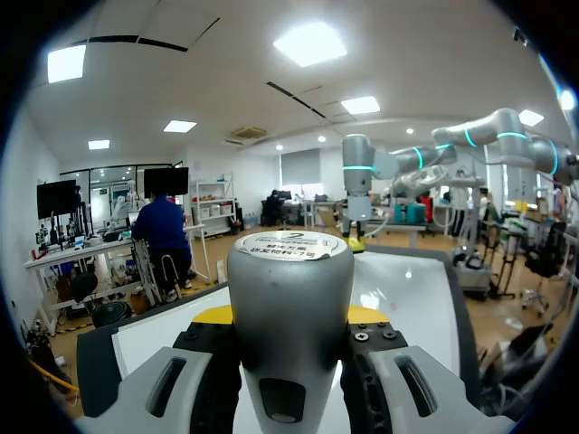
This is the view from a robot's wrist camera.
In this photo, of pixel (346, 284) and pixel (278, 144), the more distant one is pixel (278, 144).
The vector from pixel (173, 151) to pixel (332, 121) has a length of 4.53 meters.
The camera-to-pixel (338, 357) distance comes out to 0.08 meters.
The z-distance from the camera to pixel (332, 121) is 3.76 meters.
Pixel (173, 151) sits 4.59 meters from the camera.
